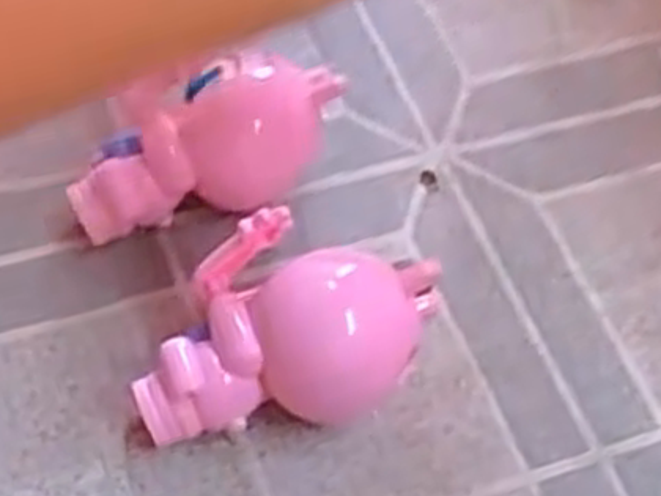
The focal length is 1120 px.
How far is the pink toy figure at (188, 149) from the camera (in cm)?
39.5
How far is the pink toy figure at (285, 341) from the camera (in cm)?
36.4
